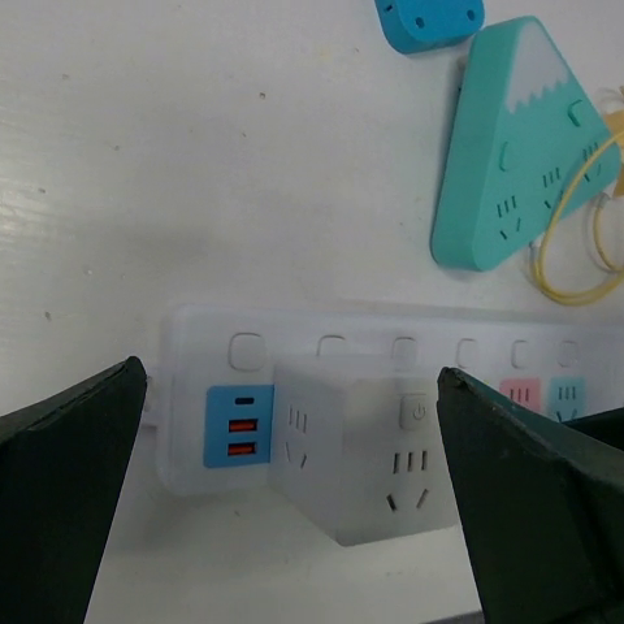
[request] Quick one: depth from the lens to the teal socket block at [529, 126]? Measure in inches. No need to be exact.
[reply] 11 in
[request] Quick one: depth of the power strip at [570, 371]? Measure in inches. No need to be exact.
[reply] 12 in
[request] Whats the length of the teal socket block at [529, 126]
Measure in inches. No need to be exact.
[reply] 5 in
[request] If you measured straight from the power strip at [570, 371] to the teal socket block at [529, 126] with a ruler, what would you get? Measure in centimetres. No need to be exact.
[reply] 15 cm
